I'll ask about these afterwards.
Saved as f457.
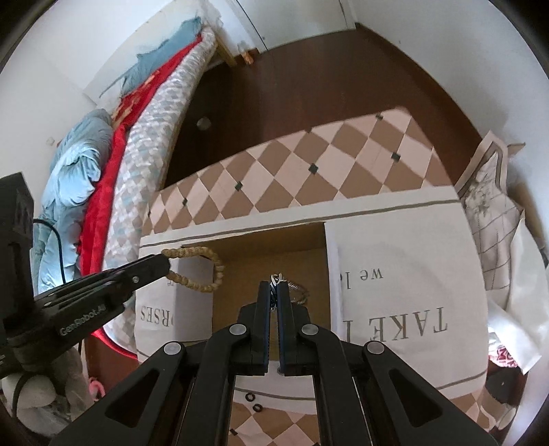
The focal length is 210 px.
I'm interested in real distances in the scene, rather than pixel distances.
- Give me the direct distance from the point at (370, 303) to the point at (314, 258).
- 0.086 m.
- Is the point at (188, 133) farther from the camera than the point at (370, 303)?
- Yes.
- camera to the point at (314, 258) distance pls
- 0.248 m.
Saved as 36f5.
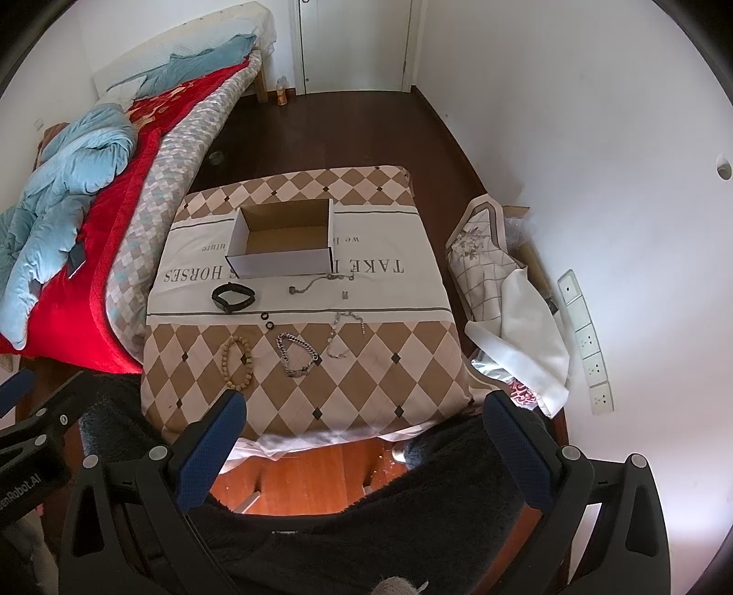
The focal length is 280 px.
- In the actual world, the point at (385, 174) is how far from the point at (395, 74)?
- 1.906 m.
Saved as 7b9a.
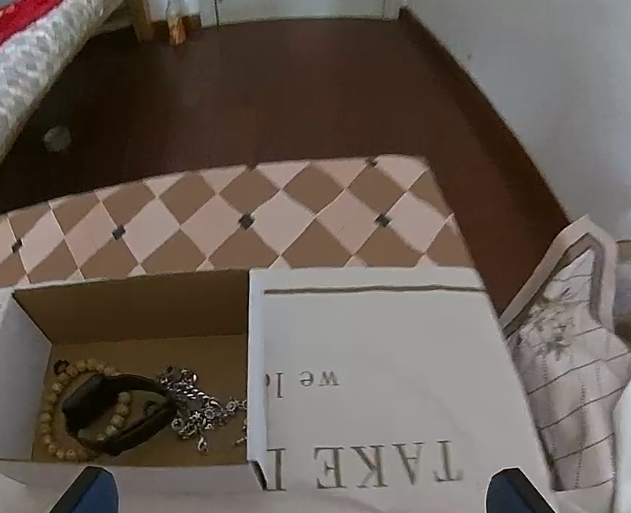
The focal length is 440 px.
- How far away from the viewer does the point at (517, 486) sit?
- 0.086 m.
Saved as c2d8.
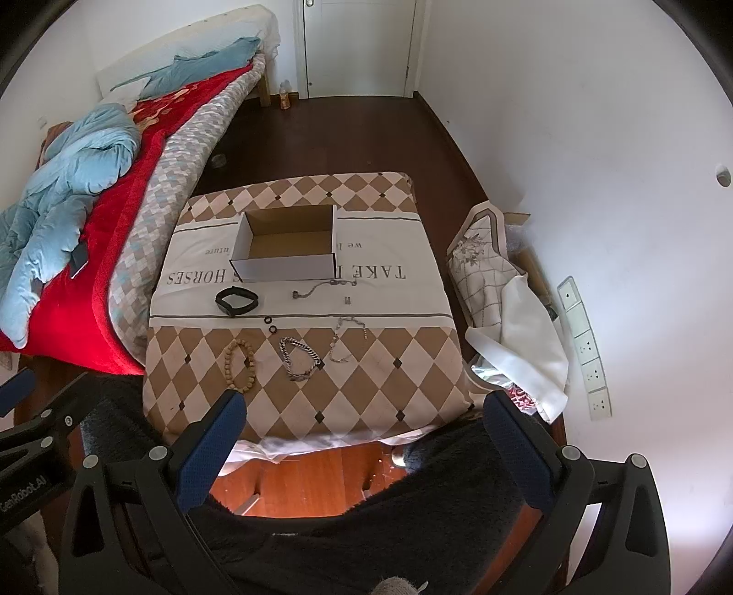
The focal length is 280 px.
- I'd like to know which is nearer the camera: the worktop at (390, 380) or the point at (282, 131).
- The worktop at (390, 380).
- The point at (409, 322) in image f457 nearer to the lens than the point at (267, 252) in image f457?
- Yes.
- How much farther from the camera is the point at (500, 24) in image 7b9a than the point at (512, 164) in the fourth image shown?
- 0.224 m.
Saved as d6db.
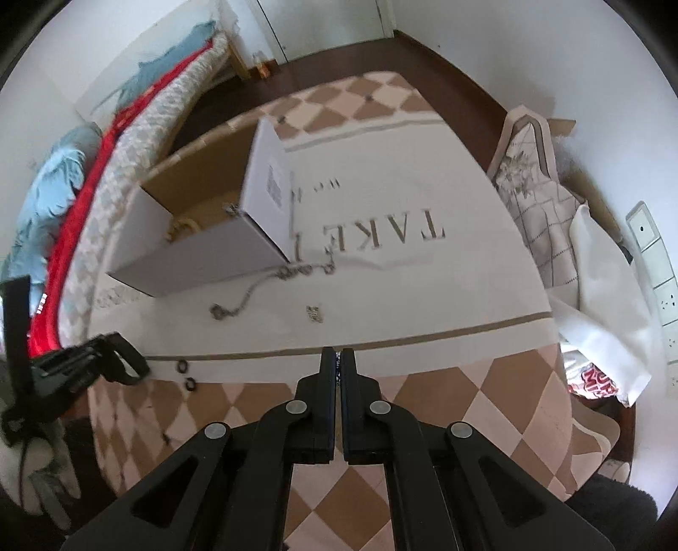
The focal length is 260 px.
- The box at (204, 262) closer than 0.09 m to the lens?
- No.
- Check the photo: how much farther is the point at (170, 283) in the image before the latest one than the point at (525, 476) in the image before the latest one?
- 0.417 m.
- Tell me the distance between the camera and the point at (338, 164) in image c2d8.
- 1.359 m.
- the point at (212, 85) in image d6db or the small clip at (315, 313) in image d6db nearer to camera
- The small clip at (315, 313) in image d6db.
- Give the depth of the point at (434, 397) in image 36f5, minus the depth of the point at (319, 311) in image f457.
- 0.187 m.
